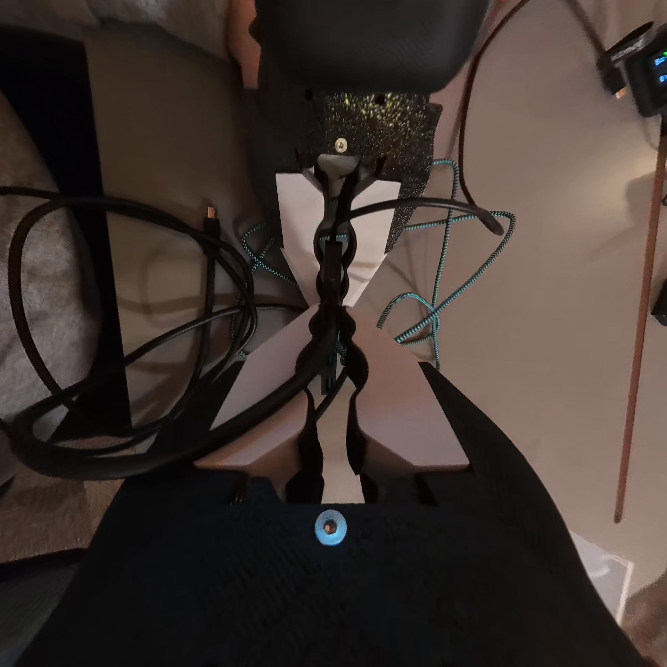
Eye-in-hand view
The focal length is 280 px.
If you measured straight from point <95, 191> to the lit screen at <646, 72> with a ruler, what would you get? Tell me briefly.
=> The lit screen at <646, 72> lies at a distance from point <95, 191> of about 584 mm.
At what distance from the camera does the lit screen at <646, 72> appear? Tell me briefly.
=> The camera is separated from the lit screen at <646, 72> by 301 mm.
Give me the depth of point <649, 651>. Tell me briefly.
=> Relative to the camera, point <649, 651> sits at a depth of 2146 mm.
